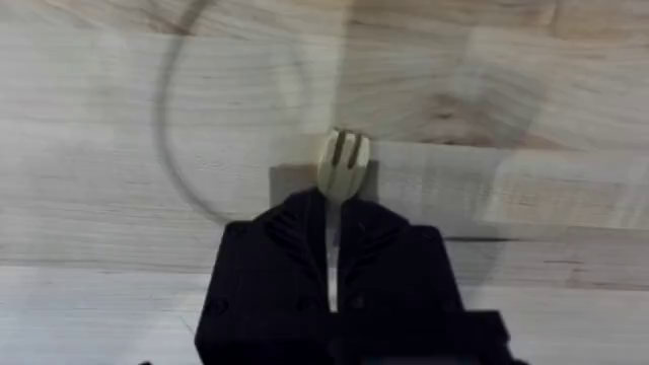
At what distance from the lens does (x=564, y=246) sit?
0.223 metres

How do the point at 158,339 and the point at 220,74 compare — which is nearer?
the point at 220,74

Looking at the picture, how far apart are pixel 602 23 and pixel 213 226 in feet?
0.718

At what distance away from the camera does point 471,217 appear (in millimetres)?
212

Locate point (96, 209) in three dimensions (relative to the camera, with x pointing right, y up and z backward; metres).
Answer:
(-0.127, -0.018, -0.203)

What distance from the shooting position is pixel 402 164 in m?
0.197

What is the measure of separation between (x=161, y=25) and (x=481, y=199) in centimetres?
18.3

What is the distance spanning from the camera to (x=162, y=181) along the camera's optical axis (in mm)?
197

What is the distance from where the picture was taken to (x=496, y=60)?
0.176 m

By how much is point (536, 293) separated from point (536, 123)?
116mm

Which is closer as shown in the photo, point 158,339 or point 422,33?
point 422,33

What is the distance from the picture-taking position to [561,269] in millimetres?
230

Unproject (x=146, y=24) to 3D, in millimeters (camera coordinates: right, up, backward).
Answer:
(-81, 68, -165)

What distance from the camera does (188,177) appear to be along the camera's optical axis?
19.6cm

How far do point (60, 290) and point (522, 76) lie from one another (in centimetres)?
28.6

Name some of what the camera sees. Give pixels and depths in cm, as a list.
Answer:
- wooden fork [343, 162]: 19.3 cm

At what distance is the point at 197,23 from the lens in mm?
166

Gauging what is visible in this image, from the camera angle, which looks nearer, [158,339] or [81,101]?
[81,101]
